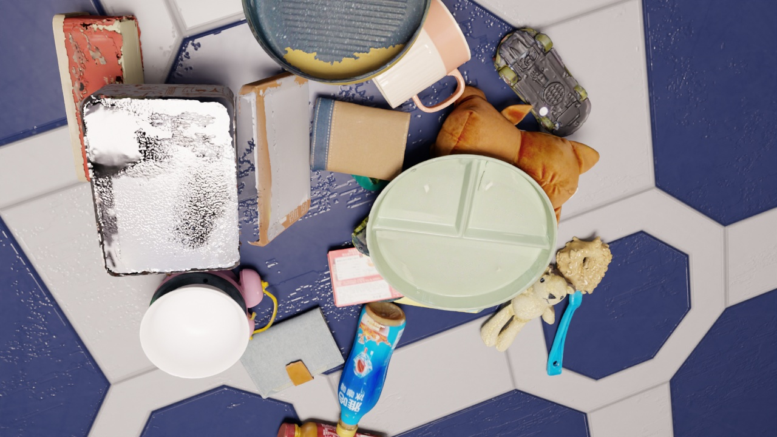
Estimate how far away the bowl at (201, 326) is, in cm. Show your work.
Edges: (139, 331), (250, 331)
Real span ≈ 13.0 cm
Apparent span = 250 − 139 = 111 px
Focal length ≈ 560 px
Distance = focal length × real span ÷ apparent span = 560 × 13.0 ÷ 111 = 65.6 cm
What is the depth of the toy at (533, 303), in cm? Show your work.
Edges: (487, 346), (564, 278)
Real span ≈ 15.2 cm
Apparent span = √((564 − 487)² + (346 − 278)²) = 103 px
Distance = focal length × real span ÷ apparent span = 560 × 15.2 ÷ 103 = 82.6 cm
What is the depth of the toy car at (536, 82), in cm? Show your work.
Edges: (506, 34), (580, 127)
Real span ≈ 15.0 cm
Apparent span = √((580 − 506)² + (127 − 34)²) = 119 px
Distance = focal length × real span ÷ apparent span = 560 × 15.0 ÷ 119 = 70.6 cm
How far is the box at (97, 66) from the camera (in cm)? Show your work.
Edges: (66, 13), (88, 180)
Real span ≈ 17.7 cm
Apparent span = √((88 − 66)² + (180 − 13)²) = 168 px
Distance = focal length × real span ÷ apparent span = 560 × 17.7 ÷ 168 = 59.0 cm
